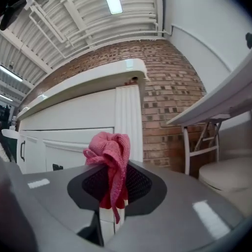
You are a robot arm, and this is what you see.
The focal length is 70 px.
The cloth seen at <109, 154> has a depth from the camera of 3.4 inches.
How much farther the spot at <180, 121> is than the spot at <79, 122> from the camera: 10.6 inches.
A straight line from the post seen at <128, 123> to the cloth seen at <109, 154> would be 2.7 inches long.
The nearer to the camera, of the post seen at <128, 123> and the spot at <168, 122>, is the post seen at <128, 123>.
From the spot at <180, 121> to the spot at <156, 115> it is 8.9 inches.
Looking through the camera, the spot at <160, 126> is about 23.6 inches away.
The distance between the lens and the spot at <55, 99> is 6.8 inches.
